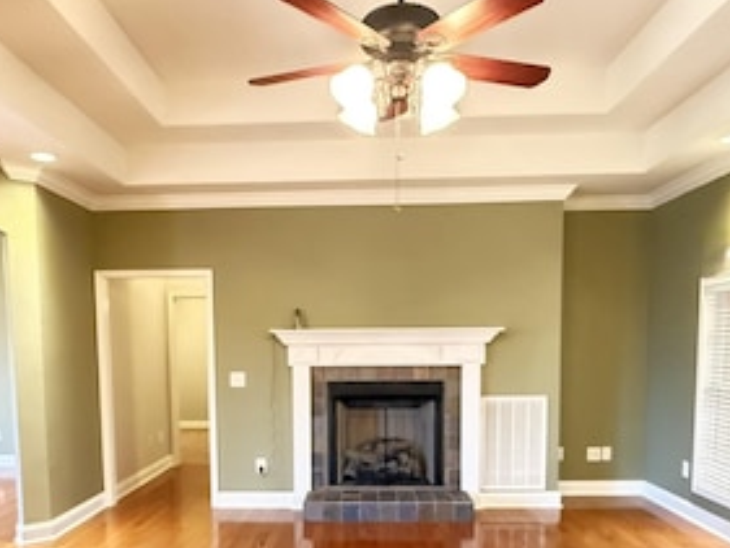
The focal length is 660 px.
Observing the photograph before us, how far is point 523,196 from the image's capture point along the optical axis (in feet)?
19.2

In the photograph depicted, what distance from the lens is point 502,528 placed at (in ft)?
16.0

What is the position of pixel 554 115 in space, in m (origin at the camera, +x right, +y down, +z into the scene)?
(1.31, -1.03, 5.05)

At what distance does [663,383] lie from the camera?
577 cm

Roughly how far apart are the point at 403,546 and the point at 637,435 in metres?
2.76

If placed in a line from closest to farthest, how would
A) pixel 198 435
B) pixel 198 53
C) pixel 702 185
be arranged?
1. pixel 198 53
2. pixel 702 185
3. pixel 198 435

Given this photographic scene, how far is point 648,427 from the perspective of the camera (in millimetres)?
5947

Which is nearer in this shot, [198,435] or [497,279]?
[497,279]

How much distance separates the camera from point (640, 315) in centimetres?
618

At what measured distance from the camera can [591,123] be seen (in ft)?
17.2

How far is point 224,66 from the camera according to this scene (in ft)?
15.3

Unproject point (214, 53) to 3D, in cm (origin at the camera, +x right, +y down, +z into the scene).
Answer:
(-95, -130, 446)

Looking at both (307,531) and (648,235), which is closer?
(307,531)

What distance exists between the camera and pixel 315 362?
5.58 meters

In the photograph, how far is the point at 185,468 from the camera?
7.37 metres

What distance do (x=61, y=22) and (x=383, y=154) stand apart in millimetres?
2652

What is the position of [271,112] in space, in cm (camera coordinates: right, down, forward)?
(-67, -106, 496)

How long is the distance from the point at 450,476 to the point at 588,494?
140cm

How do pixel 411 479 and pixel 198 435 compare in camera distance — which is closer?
pixel 411 479

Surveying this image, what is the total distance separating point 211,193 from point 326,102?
4.50 feet

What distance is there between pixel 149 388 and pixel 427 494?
335 centimetres

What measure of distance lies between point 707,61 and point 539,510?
3.44 meters

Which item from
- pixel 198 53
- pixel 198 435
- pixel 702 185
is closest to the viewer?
pixel 198 53
